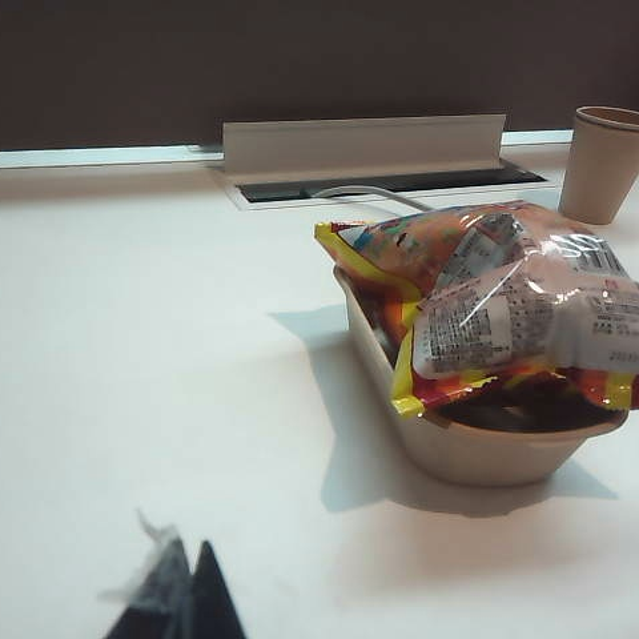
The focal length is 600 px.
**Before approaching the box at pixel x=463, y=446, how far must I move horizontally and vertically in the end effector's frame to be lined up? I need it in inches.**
Right 4.1 in, then down 4.0 in

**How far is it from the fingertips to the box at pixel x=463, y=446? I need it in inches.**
About 8.2 in

